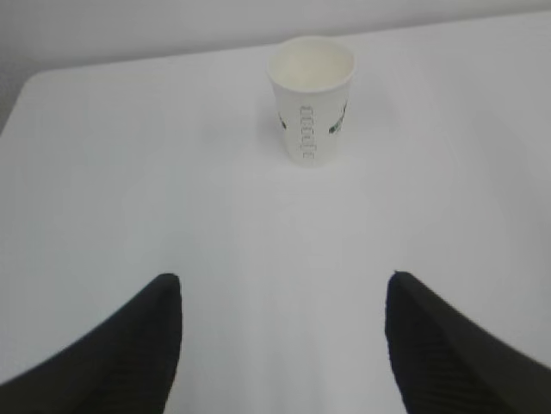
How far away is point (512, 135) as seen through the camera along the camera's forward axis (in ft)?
1.615

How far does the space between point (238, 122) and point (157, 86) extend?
144 mm

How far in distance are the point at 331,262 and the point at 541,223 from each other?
0.207 metres

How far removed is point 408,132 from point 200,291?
0.994ft

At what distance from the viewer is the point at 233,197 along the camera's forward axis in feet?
1.525

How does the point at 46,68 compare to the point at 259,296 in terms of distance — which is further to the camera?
the point at 46,68

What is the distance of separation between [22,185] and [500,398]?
0.543 meters

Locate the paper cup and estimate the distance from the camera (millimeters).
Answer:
(310, 103), 397 millimeters

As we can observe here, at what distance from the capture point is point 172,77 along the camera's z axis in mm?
608

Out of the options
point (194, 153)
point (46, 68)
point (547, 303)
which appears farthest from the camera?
point (46, 68)

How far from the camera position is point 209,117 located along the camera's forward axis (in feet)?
1.803

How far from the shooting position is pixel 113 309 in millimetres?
391

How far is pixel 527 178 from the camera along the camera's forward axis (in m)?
0.452

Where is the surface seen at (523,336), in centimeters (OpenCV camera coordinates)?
(20.2, 11.7, 34.8)

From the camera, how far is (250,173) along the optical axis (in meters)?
0.485

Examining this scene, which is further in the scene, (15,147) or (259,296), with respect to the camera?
(15,147)

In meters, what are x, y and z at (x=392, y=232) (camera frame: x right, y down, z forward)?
(0.116, 0.039, 0.423)

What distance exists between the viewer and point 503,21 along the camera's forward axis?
0.635 m
